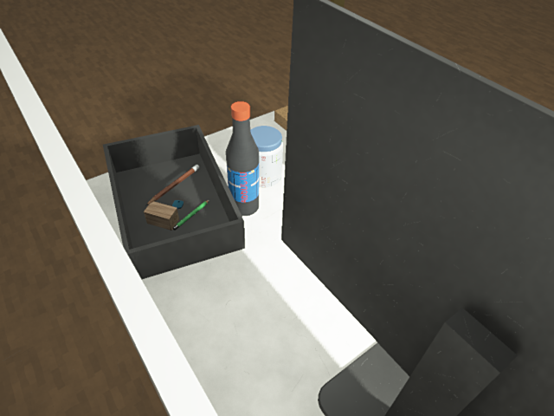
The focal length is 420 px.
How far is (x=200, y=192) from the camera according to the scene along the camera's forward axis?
0.864m

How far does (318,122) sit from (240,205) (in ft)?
1.287

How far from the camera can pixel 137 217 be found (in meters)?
0.811

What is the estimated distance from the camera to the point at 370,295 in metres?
0.501

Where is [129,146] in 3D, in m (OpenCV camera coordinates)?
(-0.307, -0.127, 0.868)

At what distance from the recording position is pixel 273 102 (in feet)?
8.436

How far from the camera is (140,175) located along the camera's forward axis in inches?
35.25

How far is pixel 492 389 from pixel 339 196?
0.780 ft

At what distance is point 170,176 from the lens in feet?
2.940

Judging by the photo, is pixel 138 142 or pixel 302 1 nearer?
pixel 302 1

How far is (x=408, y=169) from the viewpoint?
1.191 feet

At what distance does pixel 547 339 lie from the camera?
0.318 metres

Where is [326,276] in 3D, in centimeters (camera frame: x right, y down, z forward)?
(6.8, 9.3, 57.2)

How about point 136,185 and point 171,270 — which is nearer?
point 171,270

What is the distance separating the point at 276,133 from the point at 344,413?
1.674 ft

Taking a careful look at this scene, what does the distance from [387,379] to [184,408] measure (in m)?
0.457

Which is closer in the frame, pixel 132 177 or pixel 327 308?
pixel 327 308

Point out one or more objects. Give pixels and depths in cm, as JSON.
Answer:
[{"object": "jar", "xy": [268, 154], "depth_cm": 81.6}, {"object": "block", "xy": [161, 215], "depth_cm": 77.4}, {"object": "bottle", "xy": [243, 161], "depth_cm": 72.6}]
